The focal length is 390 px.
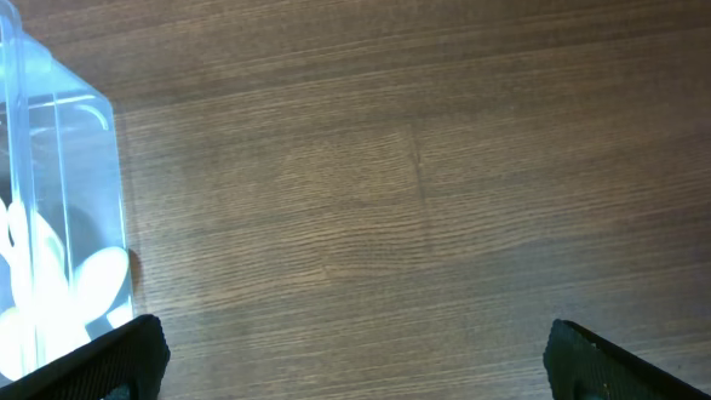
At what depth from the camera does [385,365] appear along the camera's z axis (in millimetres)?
260

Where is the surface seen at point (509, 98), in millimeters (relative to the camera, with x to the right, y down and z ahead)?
(115, -75, 290)

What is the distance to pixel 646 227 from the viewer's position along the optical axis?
10.86 inches

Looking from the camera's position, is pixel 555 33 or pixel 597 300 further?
pixel 555 33

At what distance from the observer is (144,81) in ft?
0.95

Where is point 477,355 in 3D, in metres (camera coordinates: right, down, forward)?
(0.081, 0.103, 0.262)

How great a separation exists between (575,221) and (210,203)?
25.8 cm

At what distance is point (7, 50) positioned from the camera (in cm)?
18.8

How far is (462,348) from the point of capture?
10.33 inches

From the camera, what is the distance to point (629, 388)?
2.65 inches

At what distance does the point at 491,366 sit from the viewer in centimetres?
26.1

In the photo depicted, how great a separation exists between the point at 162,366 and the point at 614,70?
34.4 centimetres

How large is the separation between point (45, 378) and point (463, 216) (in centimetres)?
24.8

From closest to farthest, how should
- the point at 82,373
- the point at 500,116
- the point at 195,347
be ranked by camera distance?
the point at 82,373 < the point at 195,347 < the point at 500,116

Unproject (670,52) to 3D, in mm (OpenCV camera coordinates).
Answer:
(243, -113, 297)

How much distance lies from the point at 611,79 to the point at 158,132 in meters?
0.34

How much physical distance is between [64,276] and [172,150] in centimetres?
10.5

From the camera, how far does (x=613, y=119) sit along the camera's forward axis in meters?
0.29

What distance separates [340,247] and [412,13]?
0.614 feet

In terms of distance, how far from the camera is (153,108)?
28.7 cm

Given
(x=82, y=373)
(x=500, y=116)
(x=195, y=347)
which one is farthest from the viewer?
(x=500, y=116)

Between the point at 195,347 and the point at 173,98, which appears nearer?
the point at 195,347
